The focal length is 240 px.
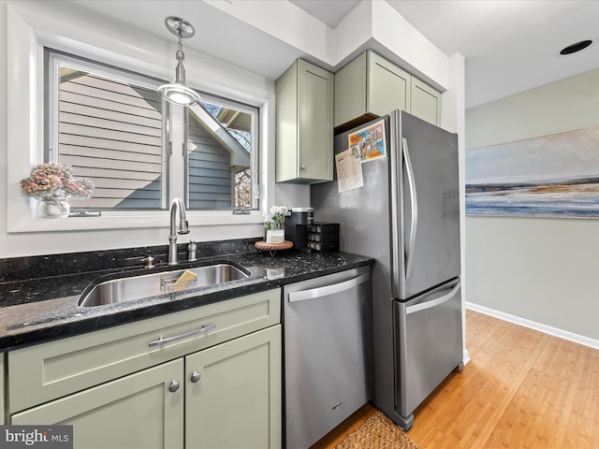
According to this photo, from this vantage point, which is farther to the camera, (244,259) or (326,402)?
(244,259)

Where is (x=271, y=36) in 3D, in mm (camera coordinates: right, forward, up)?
(-164, 1414, 1119)

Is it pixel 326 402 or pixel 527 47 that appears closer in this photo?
pixel 326 402

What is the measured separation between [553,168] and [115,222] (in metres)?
3.65

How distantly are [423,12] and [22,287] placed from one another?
8.64 feet

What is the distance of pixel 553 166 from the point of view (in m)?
2.31

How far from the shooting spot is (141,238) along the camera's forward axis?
1.39 metres

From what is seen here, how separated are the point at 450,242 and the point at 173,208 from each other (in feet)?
6.07

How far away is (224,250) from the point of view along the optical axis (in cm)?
166

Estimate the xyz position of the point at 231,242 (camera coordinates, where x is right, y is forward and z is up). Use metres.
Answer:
(-0.48, 1.69, -0.13)

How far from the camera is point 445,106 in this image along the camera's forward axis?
203cm

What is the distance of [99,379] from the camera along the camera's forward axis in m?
0.73

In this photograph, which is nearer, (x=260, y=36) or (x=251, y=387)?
(x=251, y=387)

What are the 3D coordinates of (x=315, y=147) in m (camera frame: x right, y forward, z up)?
(0.12, 1.71, 0.55)

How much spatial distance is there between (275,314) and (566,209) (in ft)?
9.60

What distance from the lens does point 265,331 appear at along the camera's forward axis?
3.47ft

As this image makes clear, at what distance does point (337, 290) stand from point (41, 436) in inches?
44.1

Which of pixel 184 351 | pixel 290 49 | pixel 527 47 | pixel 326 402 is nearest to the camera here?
pixel 184 351

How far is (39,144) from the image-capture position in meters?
1.21

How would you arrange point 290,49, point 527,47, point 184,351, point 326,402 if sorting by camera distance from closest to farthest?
point 184,351, point 326,402, point 290,49, point 527,47

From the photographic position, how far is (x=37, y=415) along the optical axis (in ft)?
2.15

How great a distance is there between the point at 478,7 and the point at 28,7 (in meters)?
2.48

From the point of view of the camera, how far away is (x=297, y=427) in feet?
3.78
